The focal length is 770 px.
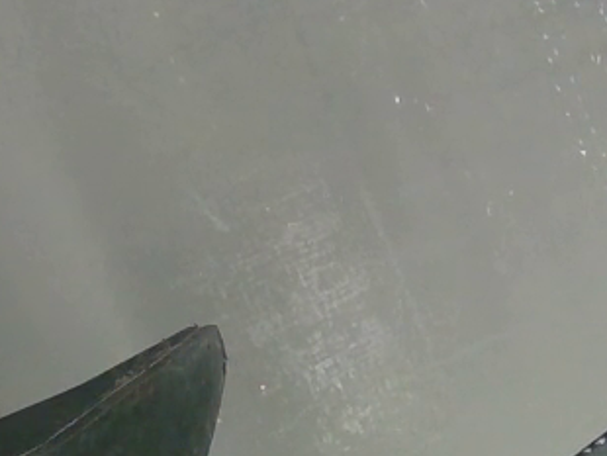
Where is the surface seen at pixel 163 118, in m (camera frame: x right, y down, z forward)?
(-0.053, -0.042, 0.310)

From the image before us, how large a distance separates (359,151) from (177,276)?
0.10 m

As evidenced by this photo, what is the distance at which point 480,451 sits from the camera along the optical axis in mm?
336

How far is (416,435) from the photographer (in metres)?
0.33

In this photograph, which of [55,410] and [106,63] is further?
[106,63]

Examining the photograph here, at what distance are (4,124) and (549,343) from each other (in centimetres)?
25.1

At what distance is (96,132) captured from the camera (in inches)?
11.84

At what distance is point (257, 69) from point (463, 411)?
6.86 inches

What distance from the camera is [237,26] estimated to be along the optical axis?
32.8 centimetres

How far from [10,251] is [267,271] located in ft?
0.30

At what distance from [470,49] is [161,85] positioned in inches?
5.97

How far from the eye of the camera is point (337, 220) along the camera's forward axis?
12.99 inches

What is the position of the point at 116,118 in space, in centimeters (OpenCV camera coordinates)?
(-6.9, -4.1, 30.4)

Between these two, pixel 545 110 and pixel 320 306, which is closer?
pixel 320 306

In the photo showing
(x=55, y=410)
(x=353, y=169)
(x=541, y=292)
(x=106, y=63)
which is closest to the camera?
(x=55, y=410)

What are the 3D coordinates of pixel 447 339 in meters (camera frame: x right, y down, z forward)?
(0.065, 0.050, 0.340)

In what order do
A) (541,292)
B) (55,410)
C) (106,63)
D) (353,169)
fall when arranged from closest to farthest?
(55,410), (106,63), (353,169), (541,292)

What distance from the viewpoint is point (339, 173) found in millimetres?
334

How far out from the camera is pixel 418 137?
0.35 meters

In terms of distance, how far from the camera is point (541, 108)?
1.252ft

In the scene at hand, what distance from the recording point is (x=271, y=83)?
0.33m

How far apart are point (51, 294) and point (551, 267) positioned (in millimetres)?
225

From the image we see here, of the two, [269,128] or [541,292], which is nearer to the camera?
[269,128]
